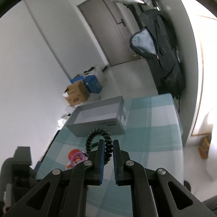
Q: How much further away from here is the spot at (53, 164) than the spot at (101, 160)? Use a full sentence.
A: Relative to the spot at (101, 160), the spot at (53, 164) is further back by 19.9 cm.
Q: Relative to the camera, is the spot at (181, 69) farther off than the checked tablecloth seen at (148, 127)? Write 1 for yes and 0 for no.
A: 1
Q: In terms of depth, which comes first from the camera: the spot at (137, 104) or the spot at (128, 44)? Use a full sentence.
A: Depth-wise, of the spot at (137, 104) and the spot at (128, 44), the nearer is the spot at (137, 104).
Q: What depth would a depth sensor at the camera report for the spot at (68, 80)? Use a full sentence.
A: Looking through the camera, the spot at (68, 80) is about 136.7 cm away.
